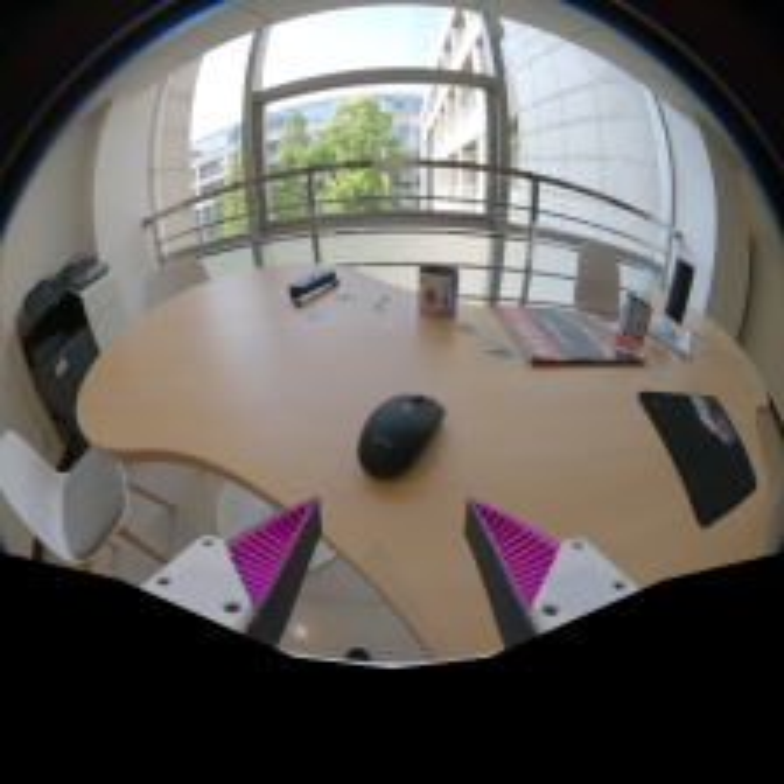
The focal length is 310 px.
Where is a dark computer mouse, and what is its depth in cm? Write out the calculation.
Pixel: (397, 435)
Endpoints: (370, 416), (423, 450)
Size in the image = √((423 - 370)² + (450 - 416)²) = 63 px
True size ≈ 5.9 cm
Depth = focal length · true size / size in the image = 310 · 5.9 / 63 = 29.0 cm
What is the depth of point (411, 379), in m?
0.390
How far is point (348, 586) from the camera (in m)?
0.891
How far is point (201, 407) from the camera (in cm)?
35.4
